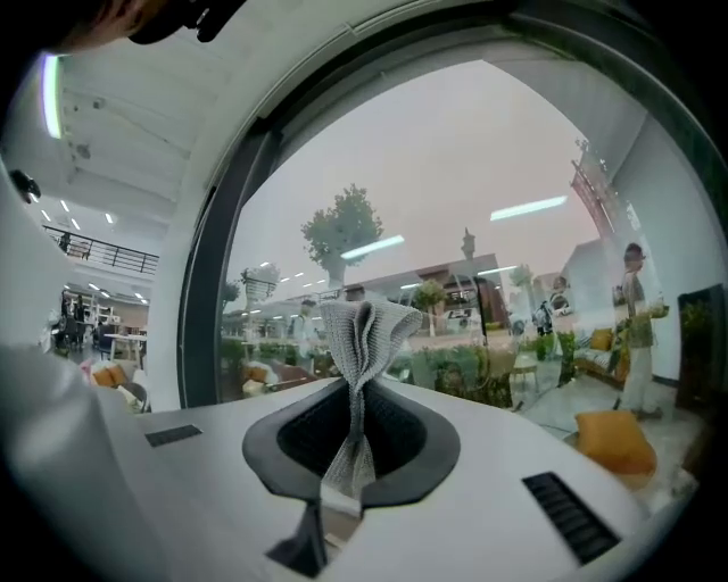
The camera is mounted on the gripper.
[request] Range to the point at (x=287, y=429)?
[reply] The point at (x=287, y=429) sits about 7.6 centimetres away.
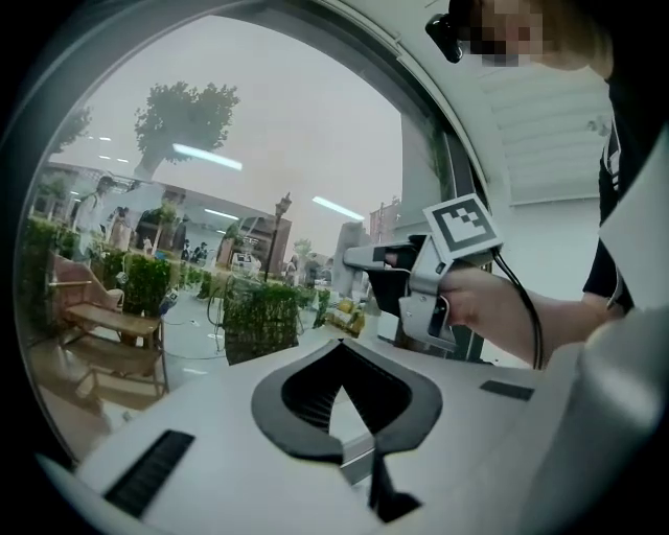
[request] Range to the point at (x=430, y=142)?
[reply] The point at (x=430, y=142) sits about 101.4 centimetres away.
